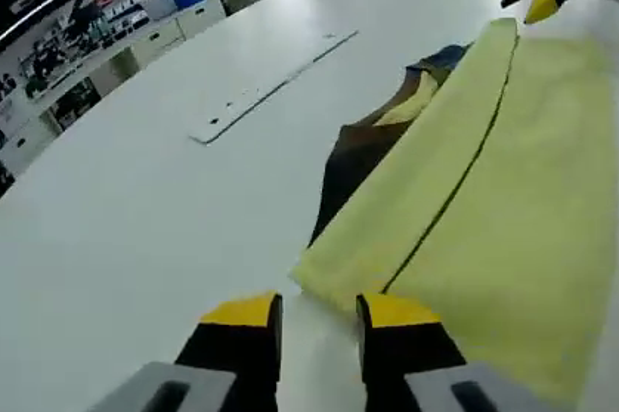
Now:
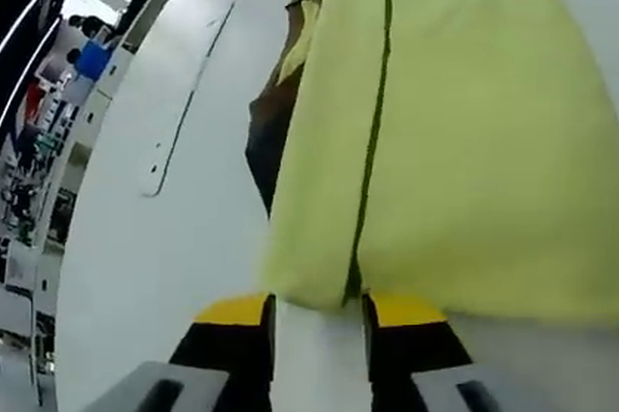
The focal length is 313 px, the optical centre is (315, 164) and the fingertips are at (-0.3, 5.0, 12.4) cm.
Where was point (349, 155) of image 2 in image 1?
[418, 212]
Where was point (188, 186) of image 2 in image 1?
[246, 156]
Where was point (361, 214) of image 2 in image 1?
[408, 260]
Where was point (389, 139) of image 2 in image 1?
[452, 216]
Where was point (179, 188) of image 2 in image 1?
[236, 152]
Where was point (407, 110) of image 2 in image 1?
[474, 201]
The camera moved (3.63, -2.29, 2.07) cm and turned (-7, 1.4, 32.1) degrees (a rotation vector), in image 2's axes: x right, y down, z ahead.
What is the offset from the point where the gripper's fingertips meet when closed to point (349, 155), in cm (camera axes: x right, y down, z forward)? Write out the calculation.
Same point in image 1: (418, 212)
Lens distortion: too large to triangulate
Estimated depth ≈ 14.5 cm
Right of the camera = (x − centre x) × depth ÷ focal length = (349 − 315) × 14.5 ÷ 313 = 1.6 cm
Down from the camera = (y − centre y) × depth ÷ focal length = (155 − 164) × 14.5 ÷ 313 = -0.4 cm
From the fingertips = (right, down, depth) − fingertips = (1.6, -0.4, 14.5) − (-0.3, 5.0, 12.4) = (1.9, -5.4, 2.1) cm
Between the fingers? no
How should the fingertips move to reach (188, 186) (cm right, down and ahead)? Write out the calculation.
Same point in image 1: (246, 156)
Lens distortion: too large to triangulate
Estimated depth ≈ 25.4 cm
Right of the camera ≈ -11.0 cm
Down from the camera ≈ 1.9 cm
From the fingertips = (right, down, depth) − fingertips = (-11.0, 1.9, 25.4) − (-0.3, 5.0, 12.4) = (-10.7, -3.1, 13.0) cm
Between the fingers? no
